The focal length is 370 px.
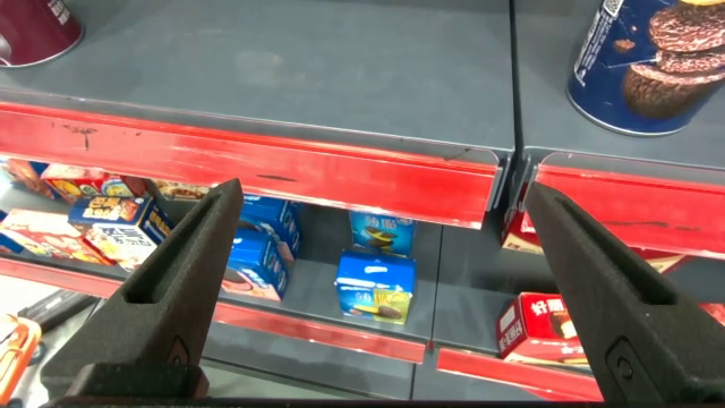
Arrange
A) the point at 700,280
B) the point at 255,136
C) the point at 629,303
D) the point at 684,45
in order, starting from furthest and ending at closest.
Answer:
the point at 700,280 > the point at 255,136 > the point at 684,45 > the point at 629,303

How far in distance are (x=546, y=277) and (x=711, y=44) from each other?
0.472 m

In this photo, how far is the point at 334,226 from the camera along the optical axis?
626mm

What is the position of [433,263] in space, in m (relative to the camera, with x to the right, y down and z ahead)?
(0.118, 0.092, 0.590)

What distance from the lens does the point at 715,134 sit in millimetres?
187

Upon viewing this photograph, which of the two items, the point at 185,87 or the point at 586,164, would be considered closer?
the point at 586,164

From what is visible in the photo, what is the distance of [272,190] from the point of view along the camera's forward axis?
234mm

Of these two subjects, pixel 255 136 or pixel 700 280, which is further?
pixel 700 280

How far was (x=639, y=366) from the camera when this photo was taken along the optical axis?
74mm

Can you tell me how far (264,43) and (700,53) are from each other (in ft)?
0.801

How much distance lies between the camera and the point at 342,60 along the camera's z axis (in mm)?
247

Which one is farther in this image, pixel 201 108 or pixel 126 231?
pixel 126 231

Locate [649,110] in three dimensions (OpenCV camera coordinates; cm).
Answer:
(14.2, -4.6, 17.9)

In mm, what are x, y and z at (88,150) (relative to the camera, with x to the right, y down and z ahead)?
(-183, -38, 250)

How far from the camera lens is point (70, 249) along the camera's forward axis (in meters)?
0.656

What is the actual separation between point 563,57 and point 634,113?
69 mm

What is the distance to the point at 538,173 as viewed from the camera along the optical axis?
0.632 ft

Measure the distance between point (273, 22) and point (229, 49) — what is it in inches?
1.68

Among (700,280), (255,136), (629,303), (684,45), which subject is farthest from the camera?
(700,280)

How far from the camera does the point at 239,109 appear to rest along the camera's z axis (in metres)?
0.224

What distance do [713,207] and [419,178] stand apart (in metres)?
0.142

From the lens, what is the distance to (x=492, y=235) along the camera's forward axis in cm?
60.9
